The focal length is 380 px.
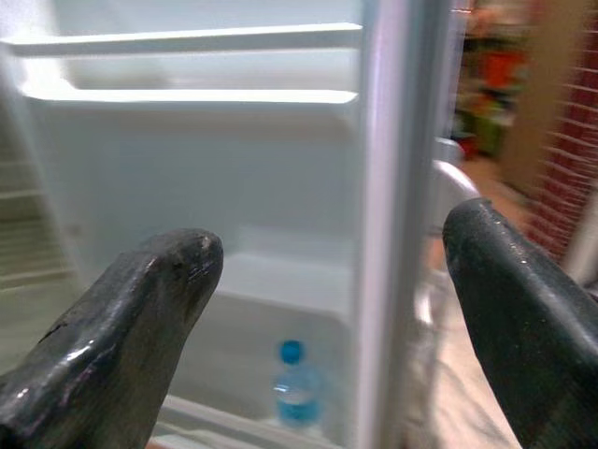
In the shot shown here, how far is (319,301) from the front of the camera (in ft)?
1.318

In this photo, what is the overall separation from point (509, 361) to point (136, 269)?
2.81 inches

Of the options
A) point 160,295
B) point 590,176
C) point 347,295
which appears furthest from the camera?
point 590,176

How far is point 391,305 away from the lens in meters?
0.361

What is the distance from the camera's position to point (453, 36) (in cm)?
24.6

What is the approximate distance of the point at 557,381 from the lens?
5.9 centimetres

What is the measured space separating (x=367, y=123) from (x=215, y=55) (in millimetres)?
138

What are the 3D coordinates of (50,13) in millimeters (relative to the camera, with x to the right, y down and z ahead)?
(-246, -205, 372)

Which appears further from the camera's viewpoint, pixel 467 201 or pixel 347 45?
pixel 347 45

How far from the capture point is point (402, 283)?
34.7cm

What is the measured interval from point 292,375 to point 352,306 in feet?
0.542

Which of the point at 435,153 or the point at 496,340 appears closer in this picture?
the point at 496,340

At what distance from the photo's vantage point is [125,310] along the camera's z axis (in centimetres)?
6.2

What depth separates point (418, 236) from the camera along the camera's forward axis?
32.1cm

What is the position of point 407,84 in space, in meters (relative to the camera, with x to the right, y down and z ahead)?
(0.077, -0.096, 0.267)

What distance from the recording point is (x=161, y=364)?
0.073 m

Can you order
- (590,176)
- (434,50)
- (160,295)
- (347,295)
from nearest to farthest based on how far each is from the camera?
(160,295), (434,50), (347,295), (590,176)

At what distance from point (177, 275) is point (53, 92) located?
0.395 metres

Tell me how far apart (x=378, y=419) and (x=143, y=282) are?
43.7cm

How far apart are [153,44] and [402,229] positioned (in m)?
0.264

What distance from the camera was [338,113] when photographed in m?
0.302

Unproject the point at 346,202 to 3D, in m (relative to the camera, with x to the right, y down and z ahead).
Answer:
(0.047, -0.019, 0.385)
